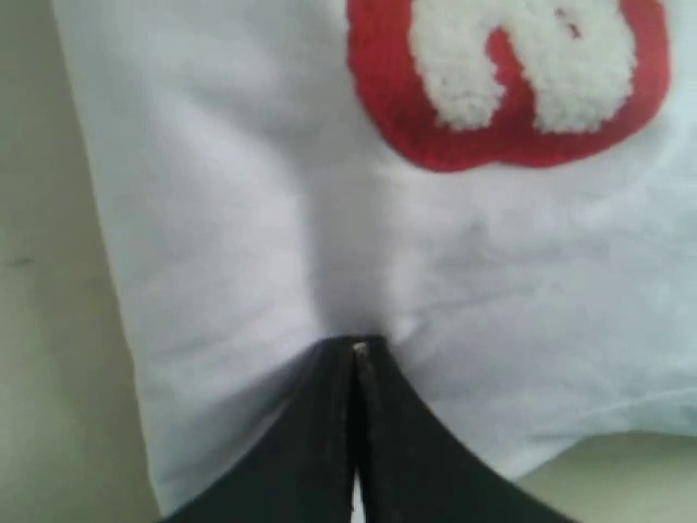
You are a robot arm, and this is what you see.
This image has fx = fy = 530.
does the point at x=650, y=283 exceed 0.19m in distance from the camera
(A) No
(B) Yes
(A)
Check the photo: how much farther is the point at x=676, y=474 than the point at x=85, y=208?
(A) 0.043m
(B) 0.009m
(C) 0.020m
(A)
What depth would a depth sensor at the camera report for the point at x=476, y=185?
(A) 0.016m
(B) 0.032m
(C) 0.124m
(D) 0.063m
(C)
How much further from the lens than the point at x=148, y=208 is the point at x=569, y=429?
(A) 0.024m
(B) 0.035m
(B)
What is the depth value of the point at x=279, y=129?
(A) 0.108m
(B) 0.175m
(C) 0.457m
(D) 0.283m
(A)
